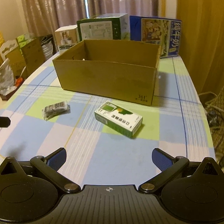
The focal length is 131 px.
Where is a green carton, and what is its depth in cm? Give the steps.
Pixel: (118, 119)
Edge pixels: (97, 109), (138, 128)
Apparent span = sqrt((138 - 97)^2 + (128 - 109)^2) = 45 px
Physical span ≈ 11.9 cm
Distance = focal length * physical span / apparent span = 131 * 11.9 / 45 = 34.6 cm
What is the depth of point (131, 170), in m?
0.26
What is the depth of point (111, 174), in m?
0.26
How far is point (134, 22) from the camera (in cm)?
46.4
